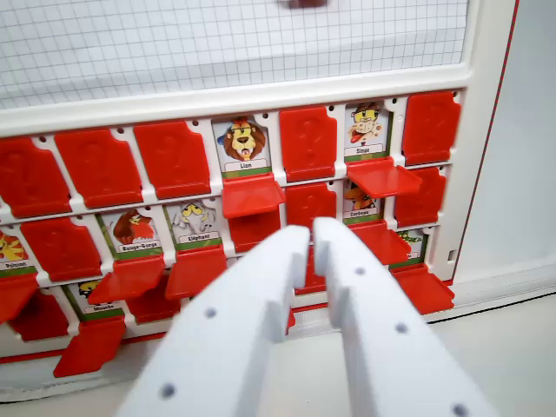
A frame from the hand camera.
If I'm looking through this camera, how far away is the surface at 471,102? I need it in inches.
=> Its depth is about 5.8 in.
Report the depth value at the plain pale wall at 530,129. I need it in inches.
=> About 7.2 in.
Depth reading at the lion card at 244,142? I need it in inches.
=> It's about 5.7 in away.
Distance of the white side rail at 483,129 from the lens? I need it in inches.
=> Around 6.1 in.
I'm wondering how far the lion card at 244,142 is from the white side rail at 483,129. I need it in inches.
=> They're about 4.8 in apart.
